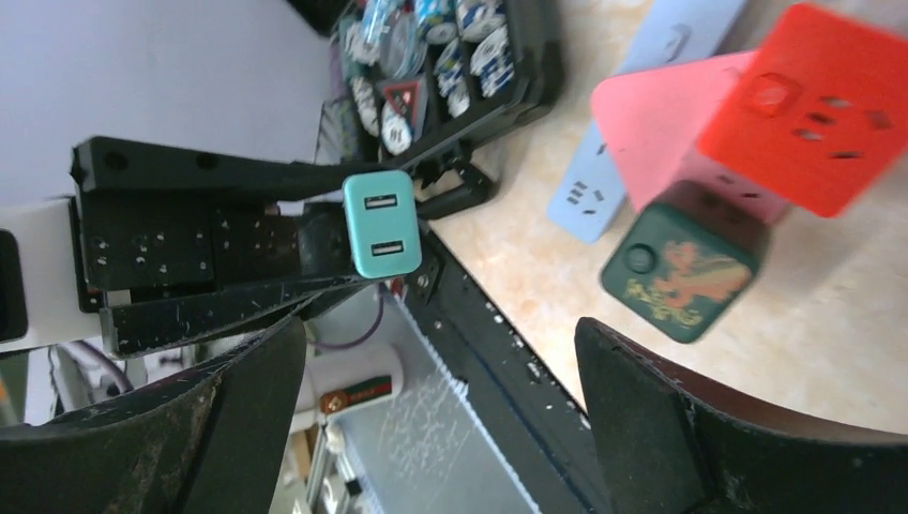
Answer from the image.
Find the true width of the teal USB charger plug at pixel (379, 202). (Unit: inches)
That'd be about 1.0 inches.
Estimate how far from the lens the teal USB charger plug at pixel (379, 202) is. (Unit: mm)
I'd say 176 millimeters.
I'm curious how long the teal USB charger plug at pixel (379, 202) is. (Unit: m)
0.040 meters, roughly.
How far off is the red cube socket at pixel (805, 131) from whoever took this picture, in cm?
The depth is 16.7 centimeters.
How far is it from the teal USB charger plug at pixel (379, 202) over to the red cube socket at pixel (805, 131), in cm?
That's roughly 15.9 centimeters.
